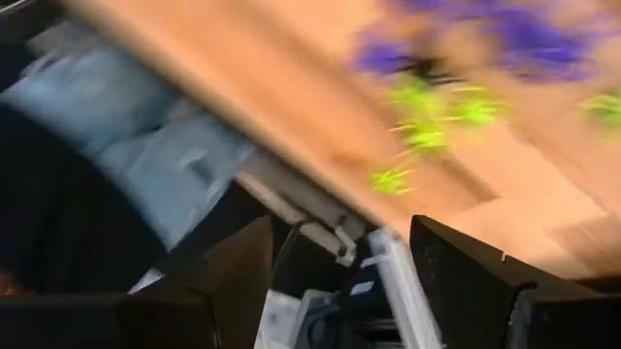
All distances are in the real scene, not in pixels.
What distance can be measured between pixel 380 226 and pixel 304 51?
157 millimetres

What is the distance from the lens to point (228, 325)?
65mm

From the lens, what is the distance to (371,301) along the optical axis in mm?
392

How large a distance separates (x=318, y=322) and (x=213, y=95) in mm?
366

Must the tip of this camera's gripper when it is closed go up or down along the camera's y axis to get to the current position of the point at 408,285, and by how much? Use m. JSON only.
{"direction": "down", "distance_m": 0.075}

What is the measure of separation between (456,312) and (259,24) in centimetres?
17.0

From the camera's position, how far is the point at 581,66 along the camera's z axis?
12.5cm

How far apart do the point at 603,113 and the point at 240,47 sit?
0.189 m

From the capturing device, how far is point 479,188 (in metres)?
0.190

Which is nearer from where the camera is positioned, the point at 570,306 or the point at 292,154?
the point at 570,306

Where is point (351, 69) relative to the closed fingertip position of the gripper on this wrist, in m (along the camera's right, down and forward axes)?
(0.009, -0.076, 0.063)

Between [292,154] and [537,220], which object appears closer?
[537,220]

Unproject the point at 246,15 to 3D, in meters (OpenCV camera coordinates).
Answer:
(-0.040, -0.090, 0.177)

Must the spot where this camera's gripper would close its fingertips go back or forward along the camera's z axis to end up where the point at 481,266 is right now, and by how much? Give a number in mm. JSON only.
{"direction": "back", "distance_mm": 40}

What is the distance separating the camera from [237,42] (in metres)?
0.194

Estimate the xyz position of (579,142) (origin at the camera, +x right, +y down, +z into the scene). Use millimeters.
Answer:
(123, -15, 145)

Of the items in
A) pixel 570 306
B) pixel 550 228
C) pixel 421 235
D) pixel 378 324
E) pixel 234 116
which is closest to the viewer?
pixel 570 306

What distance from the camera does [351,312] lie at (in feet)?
1.369

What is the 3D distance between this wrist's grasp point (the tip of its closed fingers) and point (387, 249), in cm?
17.5

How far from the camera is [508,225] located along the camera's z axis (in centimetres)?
20.2

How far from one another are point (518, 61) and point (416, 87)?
45 millimetres

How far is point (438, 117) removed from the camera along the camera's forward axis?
0.554 ft

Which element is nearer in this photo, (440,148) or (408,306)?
(440,148)

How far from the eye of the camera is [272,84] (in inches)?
8.14

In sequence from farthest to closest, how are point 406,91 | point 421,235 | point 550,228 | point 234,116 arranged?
point 234,116, point 550,228, point 406,91, point 421,235

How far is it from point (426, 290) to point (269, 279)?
0.155 ft

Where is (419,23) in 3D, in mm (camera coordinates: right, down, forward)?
(46, -67, 140)
